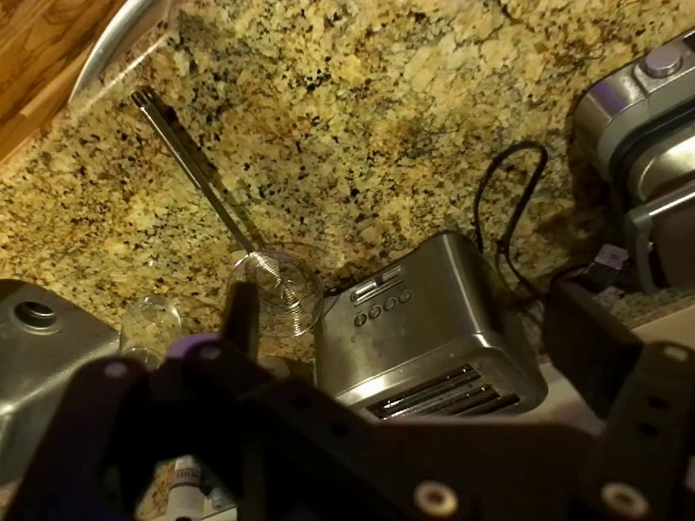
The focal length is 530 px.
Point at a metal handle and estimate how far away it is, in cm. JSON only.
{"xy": [142, 96], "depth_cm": 59.1}
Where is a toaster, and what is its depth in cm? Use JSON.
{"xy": [422, 348], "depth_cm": 63.3}
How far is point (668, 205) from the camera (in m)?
0.469
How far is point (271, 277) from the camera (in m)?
0.781
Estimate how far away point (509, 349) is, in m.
0.615
